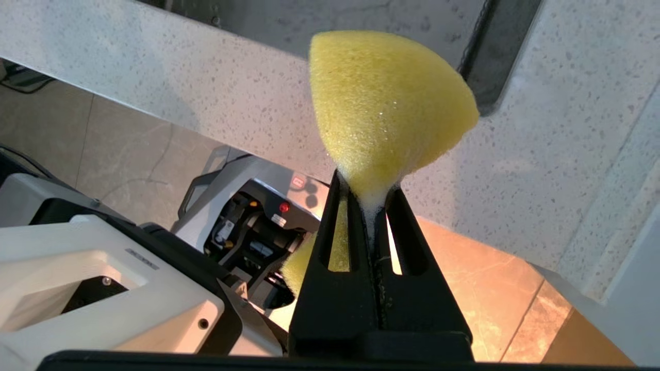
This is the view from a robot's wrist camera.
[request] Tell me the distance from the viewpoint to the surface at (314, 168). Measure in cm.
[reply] ~31.8 centimeters
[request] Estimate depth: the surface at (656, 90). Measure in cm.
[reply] ~25.6 centimeters
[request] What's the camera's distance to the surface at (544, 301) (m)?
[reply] ~1.174 meters
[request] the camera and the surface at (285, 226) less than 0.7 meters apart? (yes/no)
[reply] no
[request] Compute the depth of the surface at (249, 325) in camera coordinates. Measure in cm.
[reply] ~38.2 centimeters
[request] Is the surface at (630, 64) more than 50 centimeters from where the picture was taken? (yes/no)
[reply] no
